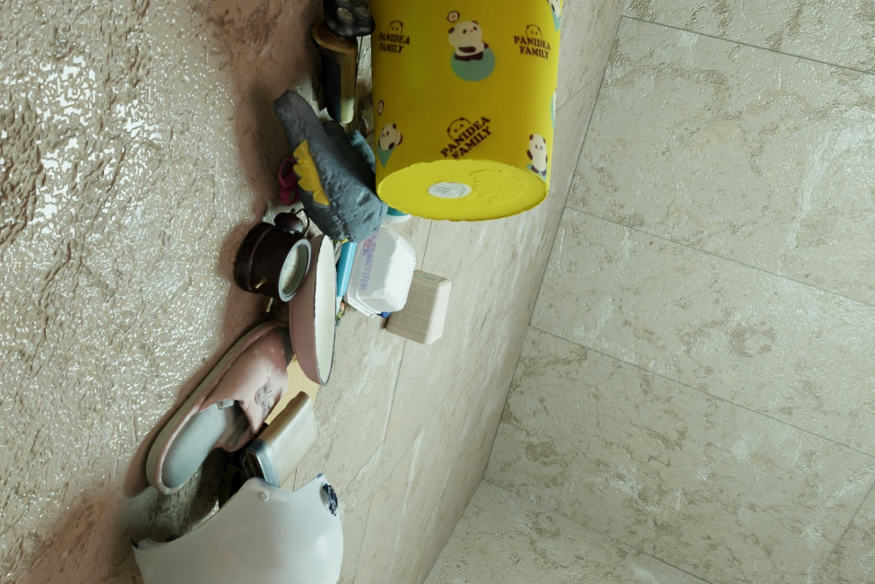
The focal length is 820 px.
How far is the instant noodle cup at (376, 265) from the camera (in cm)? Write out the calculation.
Opposite edges: (390, 228), (368, 315)
Physical size ≈ 13.8 cm
Size in the image = √((390 - 368)² + (315 - 228)²) = 90 px
Depth = focal length × physical size / size in the image = 820 × 13.8 / 90 = 125.7 cm
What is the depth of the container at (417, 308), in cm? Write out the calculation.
Opposite edges: (431, 273), (409, 340)
Physical size ≈ 12.8 cm
Size in the image = √((431 - 409)² + (340 - 273)²) = 71 px
Depth = focal length × physical size / size in the image = 820 × 12.8 / 71 = 147.8 cm
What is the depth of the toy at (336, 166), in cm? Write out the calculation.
Opposite edges: (295, 92), (340, 242)
Physical size ≈ 18.2 cm
Size in the image = √((340 - 295)² + (242 - 92)²) = 157 px
Depth = focal length × physical size / size in the image = 820 × 18.2 / 157 = 95.1 cm
